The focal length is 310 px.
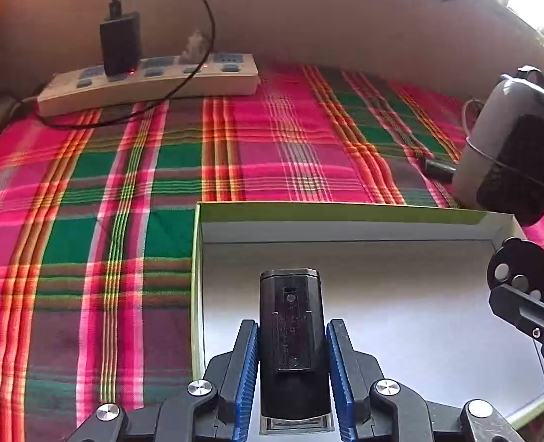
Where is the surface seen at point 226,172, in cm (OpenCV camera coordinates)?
(-3.4, -3.6, 22.6)

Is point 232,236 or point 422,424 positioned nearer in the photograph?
point 422,424

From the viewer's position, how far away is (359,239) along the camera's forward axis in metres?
0.193

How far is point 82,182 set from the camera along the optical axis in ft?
0.675

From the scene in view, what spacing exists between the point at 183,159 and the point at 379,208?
150mm

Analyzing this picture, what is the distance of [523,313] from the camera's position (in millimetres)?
111

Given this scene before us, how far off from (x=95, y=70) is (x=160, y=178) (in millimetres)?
212

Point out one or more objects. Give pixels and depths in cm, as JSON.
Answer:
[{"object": "tray", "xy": [344, 215], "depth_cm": 17.6}, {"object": "plaid cloth", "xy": [57, 210], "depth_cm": 18.6}, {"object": "block", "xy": [292, 336], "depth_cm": 10.5}, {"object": "disc", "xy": [522, 268], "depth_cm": 12.6}, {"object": "heater", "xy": [518, 143], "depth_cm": 17.6}, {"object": "charger", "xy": [120, 41], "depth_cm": 25.5}]

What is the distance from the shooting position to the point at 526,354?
0.151 metres

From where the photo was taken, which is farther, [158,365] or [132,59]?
[132,59]

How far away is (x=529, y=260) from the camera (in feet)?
0.406

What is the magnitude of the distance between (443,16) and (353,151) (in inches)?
12.98

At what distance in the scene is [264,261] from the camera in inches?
6.98

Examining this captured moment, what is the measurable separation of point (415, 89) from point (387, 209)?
1.202ft

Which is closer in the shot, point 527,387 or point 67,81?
point 527,387

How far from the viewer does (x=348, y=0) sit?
0.336m

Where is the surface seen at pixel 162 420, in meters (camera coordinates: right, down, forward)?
(-0.028, 0.047, 0.060)

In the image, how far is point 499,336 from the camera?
0.161 metres
